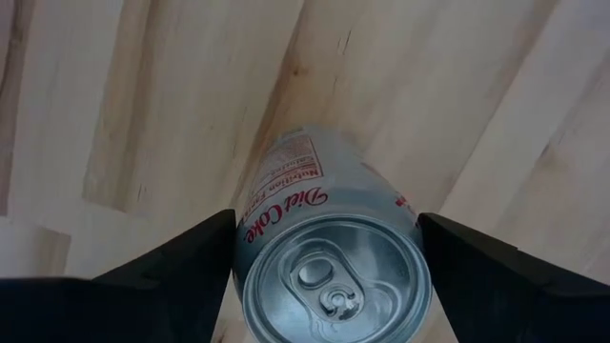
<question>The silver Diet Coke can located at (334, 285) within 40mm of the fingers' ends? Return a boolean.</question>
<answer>True</answer>
